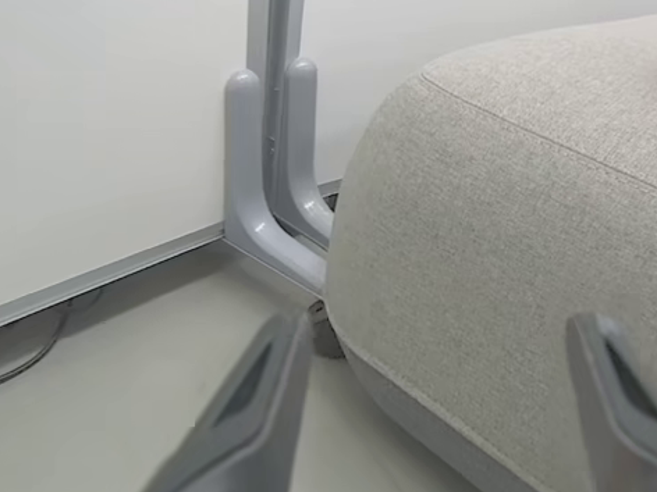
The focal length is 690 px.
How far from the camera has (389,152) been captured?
0.475 meters

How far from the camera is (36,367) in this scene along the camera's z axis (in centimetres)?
67.5

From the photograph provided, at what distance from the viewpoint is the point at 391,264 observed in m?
0.483

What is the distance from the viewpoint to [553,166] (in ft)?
1.267

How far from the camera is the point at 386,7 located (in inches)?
30.81

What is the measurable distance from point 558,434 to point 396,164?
21.0cm

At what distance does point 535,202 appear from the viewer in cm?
38.8

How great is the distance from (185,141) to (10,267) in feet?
0.605

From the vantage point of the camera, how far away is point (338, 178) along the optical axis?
2.833ft

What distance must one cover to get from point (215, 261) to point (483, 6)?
1.582 ft

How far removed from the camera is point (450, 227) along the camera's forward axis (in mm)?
432

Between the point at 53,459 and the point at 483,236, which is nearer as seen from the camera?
the point at 483,236

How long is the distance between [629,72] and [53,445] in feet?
1.767

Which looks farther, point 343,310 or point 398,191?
point 343,310

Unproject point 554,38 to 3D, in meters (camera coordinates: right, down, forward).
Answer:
(0.176, -0.164, 0.519)

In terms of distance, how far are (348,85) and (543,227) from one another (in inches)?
18.28

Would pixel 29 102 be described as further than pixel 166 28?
No

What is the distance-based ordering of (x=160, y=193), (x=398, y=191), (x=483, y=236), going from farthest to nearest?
(x=160, y=193) > (x=398, y=191) > (x=483, y=236)

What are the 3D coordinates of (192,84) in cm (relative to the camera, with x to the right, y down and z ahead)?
(-11.8, -14.5, 65.1)

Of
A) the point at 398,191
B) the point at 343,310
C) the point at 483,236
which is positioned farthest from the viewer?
the point at 343,310

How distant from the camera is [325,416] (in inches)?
25.23

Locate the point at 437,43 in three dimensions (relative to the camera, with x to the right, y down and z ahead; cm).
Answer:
(14.0, -25.9, 87.2)

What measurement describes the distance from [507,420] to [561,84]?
226mm
